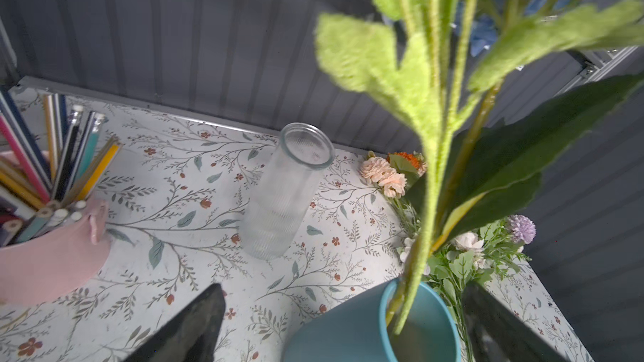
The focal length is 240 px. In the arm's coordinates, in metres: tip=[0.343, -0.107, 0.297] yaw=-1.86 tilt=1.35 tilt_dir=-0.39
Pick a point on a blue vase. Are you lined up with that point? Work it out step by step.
Blue vase: pixel (370, 333)
Going straight down, the gripper lands: below the picture
Gap right in the picture ≈ 0.058 m
Gap up in the picture ≈ 0.014 m
Picture right, in the arm's axes = (cos(yaw), sin(yaw)) = (cos(-1.86), sin(-1.86)) = (-0.285, -0.958)
Picture up, in the arm's axes = (-sin(yaw), cos(yaw)) = (0.958, -0.285)
Move = gap right × picture right + gap up × picture up = 0.058 × (-0.285, -0.958) + 0.014 × (0.958, -0.285) = (-0.003, -0.060) m
Target = tip + move = (0.343, -0.107) + (-0.003, -0.060) = (0.340, -0.167) m
Distance to move = √((-0.003)² + (-0.060)²) = 0.060 m
Lined up (within 0.02 m)? 0.060 ≥ 0.02, so no
